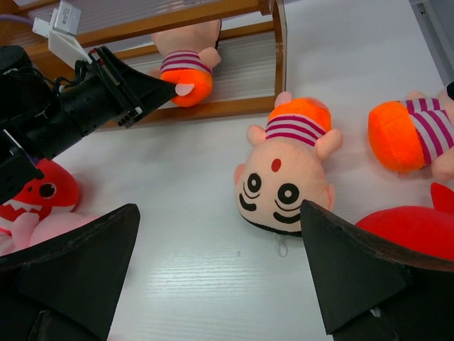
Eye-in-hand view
Operator: Once the image is turned upside down by a half-turn rotation, is the orange-footed striped doll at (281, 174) on the left or right of the red shark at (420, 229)?
Robot: right
Operator: Sorting by position in the frame with the lowest in the image listed first, which of the orange-footed striped doll or the red shark comes first?
Robot: the red shark
Operator: Which is horizontally closer to the left edge of the image, the red shark or the orange-footed striped doll?
Robot: the orange-footed striped doll
